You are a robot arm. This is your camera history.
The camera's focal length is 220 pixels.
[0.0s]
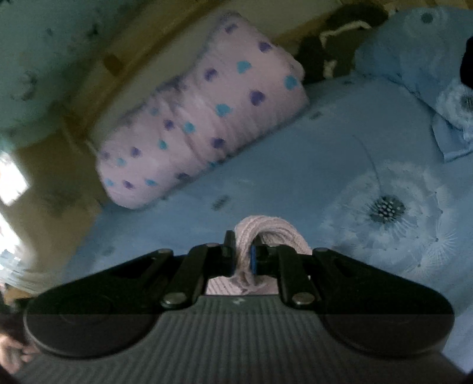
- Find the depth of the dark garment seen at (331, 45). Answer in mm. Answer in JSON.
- {"answer_mm": 713}
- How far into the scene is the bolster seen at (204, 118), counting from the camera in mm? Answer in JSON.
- {"answer_mm": 619}
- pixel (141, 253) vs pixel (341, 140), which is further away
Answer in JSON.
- {"answer": "pixel (141, 253)"}
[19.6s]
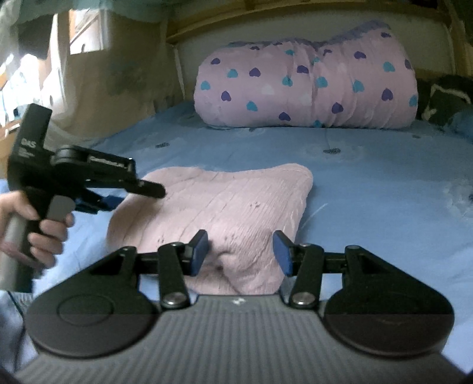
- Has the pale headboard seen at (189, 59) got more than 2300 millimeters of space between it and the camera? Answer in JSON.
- {"answer": false}
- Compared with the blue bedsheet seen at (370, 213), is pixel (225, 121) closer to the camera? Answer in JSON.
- {"answer": false}
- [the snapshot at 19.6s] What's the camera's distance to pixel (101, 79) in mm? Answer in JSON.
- {"answer_mm": 900}
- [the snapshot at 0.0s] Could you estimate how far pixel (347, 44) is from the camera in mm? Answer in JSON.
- {"answer_mm": 652}
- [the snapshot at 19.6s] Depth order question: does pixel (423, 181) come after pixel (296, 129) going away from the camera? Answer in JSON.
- {"answer": false}
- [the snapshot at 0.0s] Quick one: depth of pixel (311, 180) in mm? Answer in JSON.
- {"answer_mm": 368}
